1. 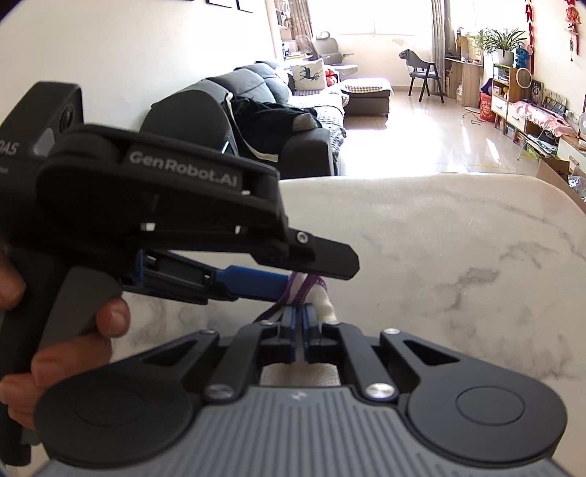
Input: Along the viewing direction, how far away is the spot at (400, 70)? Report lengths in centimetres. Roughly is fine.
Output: approximately 357 centimetres
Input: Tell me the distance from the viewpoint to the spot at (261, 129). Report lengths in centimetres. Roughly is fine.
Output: approximately 99 centimetres
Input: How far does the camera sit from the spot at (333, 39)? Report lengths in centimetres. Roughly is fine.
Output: approximately 344 centimetres
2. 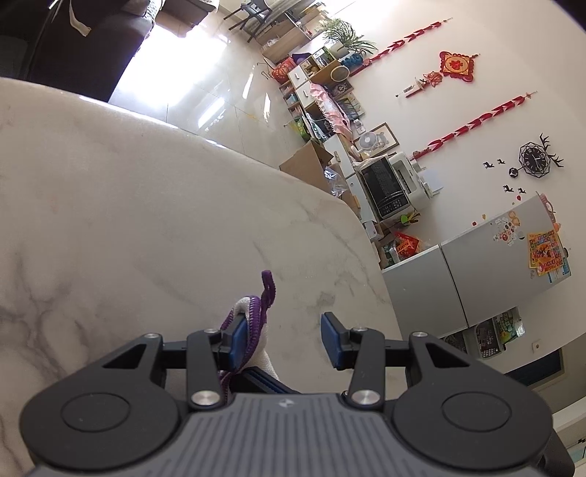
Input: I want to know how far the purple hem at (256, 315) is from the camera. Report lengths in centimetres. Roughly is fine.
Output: approximately 14 centimetres
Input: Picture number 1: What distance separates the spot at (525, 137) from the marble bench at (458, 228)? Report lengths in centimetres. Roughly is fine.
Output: approximately 273 centimetres
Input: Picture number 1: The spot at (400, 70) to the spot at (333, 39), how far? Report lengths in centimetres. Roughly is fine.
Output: approximately 119 centimetres
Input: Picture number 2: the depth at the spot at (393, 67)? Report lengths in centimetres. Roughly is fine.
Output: approximately 224 centimetres
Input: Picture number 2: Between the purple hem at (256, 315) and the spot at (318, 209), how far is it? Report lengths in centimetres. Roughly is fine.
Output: approximately 23 centimetres
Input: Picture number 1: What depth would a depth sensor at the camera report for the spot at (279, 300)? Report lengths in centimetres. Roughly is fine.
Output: approximately 17 centimetres
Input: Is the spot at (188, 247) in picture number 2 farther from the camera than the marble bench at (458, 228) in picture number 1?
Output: no
